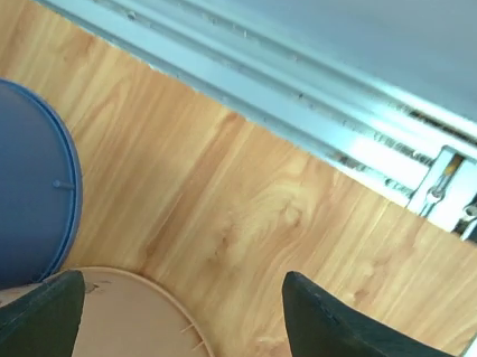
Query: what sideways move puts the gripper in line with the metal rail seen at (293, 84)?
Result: For the metal rail seen at (293, 84): 9cm right.
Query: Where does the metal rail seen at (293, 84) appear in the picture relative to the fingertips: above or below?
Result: In the picture, the metal rail seen at (293, 84) is above the fingertips.
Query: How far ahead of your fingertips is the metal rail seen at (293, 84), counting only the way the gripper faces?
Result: Looks like 27cm.
